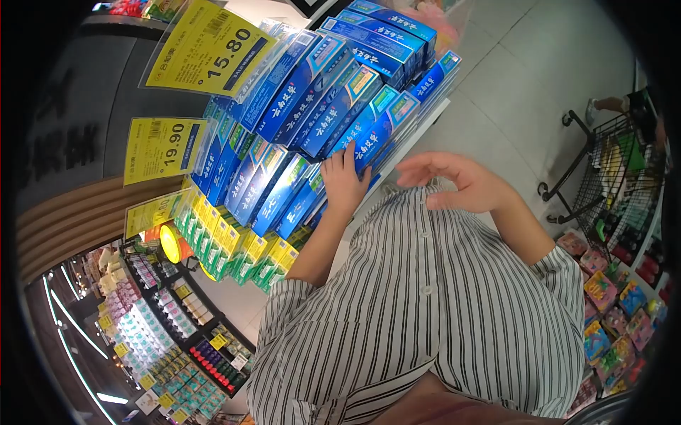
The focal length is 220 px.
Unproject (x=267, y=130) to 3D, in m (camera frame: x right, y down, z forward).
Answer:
(-0.141, -0.160, 0.334)

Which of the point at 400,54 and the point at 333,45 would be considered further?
the point at 400,54

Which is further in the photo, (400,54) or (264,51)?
(400,54)

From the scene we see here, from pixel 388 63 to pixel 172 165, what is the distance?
50.8 centimetres

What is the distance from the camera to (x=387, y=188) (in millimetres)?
1232

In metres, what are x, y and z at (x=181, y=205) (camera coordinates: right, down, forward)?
(-0.489, -0.050, 0.496)

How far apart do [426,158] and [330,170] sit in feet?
0.781

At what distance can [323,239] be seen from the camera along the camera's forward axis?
1.408ft

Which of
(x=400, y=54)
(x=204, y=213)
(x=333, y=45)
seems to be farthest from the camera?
(x=204, y=213)

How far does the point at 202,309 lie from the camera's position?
2133 millimetres

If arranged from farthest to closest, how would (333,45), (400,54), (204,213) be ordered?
(204,213) > (400,54) > (333,45)

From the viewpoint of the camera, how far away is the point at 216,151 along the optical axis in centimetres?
41.5

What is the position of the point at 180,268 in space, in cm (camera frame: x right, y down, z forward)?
(-213.3, 59.2, 209.3)

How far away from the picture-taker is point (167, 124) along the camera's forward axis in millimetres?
282

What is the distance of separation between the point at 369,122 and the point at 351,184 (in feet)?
0.498

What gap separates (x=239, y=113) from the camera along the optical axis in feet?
1.130

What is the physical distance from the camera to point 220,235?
491mm

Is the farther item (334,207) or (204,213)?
(204,213)

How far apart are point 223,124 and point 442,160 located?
442mm

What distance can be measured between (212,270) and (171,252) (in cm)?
21.4

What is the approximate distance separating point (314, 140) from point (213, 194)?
28.2 cm

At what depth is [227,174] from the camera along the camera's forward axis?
43.9 centimetres

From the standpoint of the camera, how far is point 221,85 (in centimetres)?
27.6
